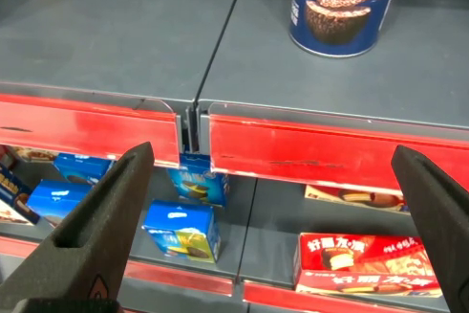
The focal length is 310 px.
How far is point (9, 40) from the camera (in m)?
0.244
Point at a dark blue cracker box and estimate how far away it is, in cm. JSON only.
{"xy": [181, 226], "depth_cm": 47.8}
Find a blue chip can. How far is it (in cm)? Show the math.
Pixel: (337, 16)
Opposite edges: (291, 24), (381, 24)
Size in the image = 381 - 291 = 90 px
Real size ≈ 6.0 cm
Distance = focal length × real size / size in the image = 310 × 6.0 / 90 = 20.7 cm
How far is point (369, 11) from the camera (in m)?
0.196
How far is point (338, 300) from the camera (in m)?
0.521
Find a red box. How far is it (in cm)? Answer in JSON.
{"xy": [346, 264], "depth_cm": 45.0}
